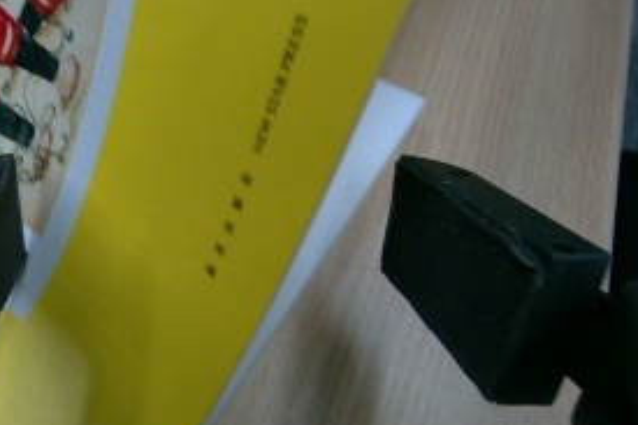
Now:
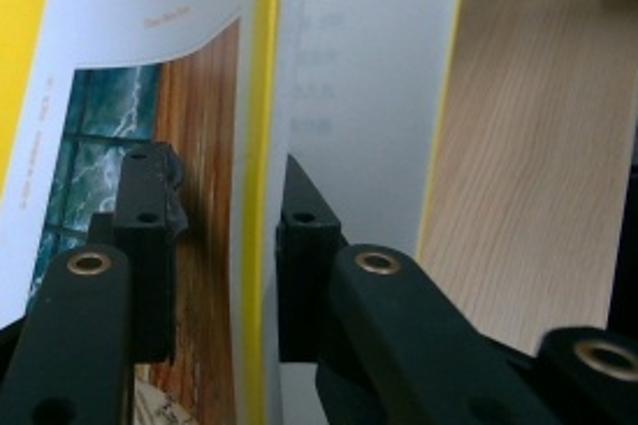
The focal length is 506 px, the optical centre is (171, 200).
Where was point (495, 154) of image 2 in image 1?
hidden
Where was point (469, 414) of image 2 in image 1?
on the gripper
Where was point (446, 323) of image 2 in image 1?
on the gripper
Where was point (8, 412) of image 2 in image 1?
on the gripper
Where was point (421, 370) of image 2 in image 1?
on the gripper
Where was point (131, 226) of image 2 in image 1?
on the gripper
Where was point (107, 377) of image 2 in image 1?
on the gripper
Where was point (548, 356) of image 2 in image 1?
on the gripper
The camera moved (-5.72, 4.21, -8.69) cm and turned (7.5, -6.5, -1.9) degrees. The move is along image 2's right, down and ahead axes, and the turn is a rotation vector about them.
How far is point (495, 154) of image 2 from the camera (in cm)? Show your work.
In image 1: hidden, so can't triangulate
Depth by eye ≈ 20.8 cm
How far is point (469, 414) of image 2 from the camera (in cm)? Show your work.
In image 1: it moves with the camera, so can't triangulate
Depth by eye ≈ 5.0 cm
